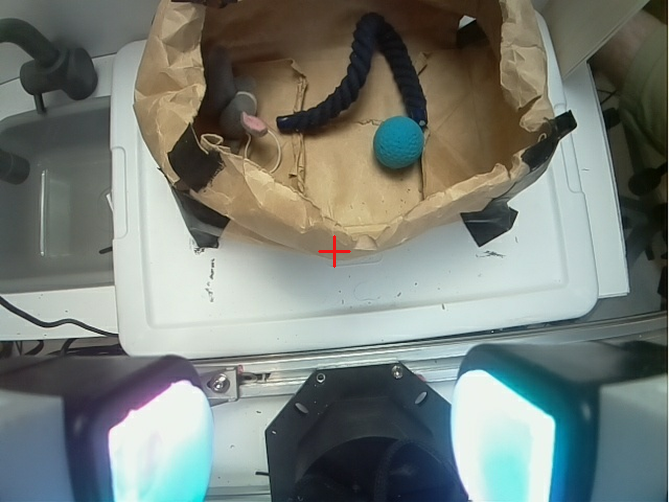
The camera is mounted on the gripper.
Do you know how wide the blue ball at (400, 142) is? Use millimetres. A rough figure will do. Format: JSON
{"answer_mm": 39}

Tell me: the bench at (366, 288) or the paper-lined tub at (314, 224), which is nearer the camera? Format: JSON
{"answer": "paper-lined tub"}

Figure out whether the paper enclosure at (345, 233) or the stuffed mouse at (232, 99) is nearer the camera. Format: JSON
{"answer": "paper enclosure"}

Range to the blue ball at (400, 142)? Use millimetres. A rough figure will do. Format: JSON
{"answer_mm": 260}

